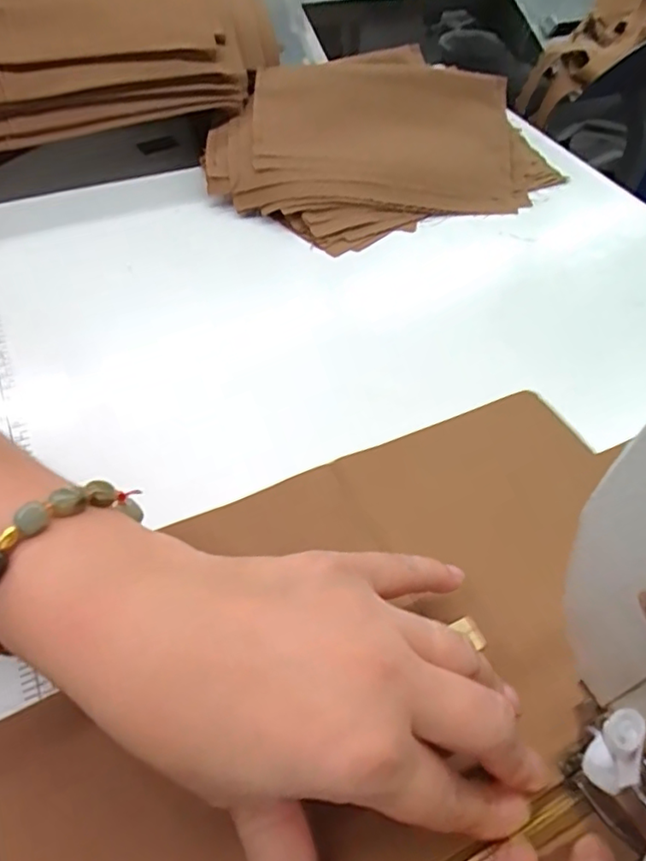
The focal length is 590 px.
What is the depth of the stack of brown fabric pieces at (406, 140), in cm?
46.7
